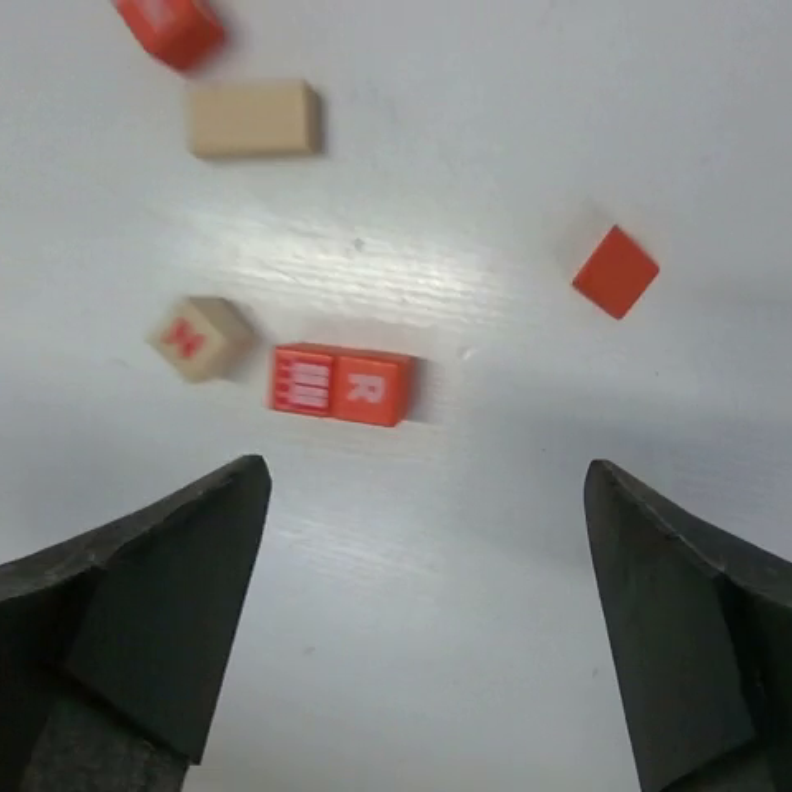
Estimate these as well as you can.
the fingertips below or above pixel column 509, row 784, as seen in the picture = above
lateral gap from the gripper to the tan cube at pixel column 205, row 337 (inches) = 4.2 to the left
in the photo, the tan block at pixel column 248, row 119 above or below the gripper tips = above
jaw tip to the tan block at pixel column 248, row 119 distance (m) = 0.220
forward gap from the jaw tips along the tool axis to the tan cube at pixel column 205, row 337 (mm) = 126
